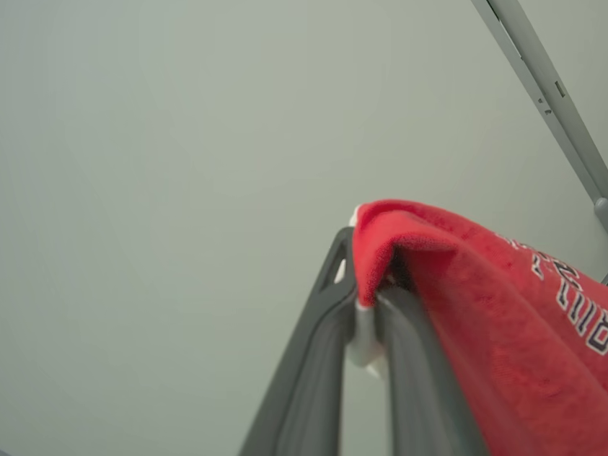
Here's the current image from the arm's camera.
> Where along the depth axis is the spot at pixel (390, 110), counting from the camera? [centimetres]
The depth is 50.4 centimetres.
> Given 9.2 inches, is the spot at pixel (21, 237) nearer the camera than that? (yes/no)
no
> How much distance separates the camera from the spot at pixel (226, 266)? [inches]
Approximately 18.6 inches.
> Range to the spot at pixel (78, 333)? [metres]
I'd estimate 0.437 metres.
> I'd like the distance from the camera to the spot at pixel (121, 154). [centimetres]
It's about 42.4 centimetres away.
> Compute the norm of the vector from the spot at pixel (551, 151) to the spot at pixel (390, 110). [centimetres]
It's about 33.5 centimetres.
